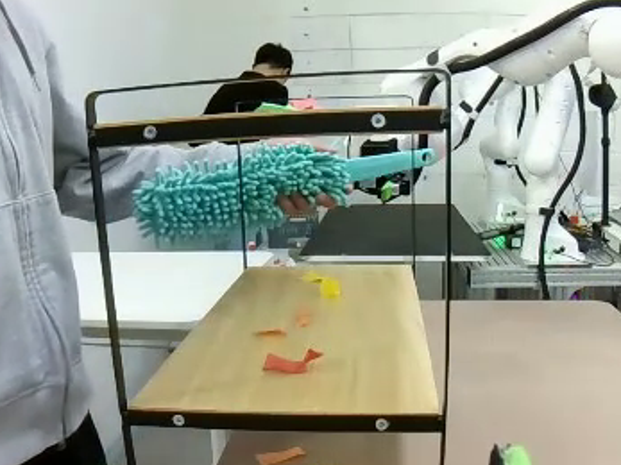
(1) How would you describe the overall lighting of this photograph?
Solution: Bright and even
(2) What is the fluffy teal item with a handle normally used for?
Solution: Dusting surfaces
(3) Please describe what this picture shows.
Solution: A person in a grey garment holds a teal duster by a shelving unit scattered with small coloured scraps, with another person and white robotic arms in the background.
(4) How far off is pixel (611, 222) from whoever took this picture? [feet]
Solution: around 7.9 ft
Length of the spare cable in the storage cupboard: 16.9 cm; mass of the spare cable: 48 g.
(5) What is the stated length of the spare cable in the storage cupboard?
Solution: The stated length of the spare cable is 16.9 cm.
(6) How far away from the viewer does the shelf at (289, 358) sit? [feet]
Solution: around 1.5 ft
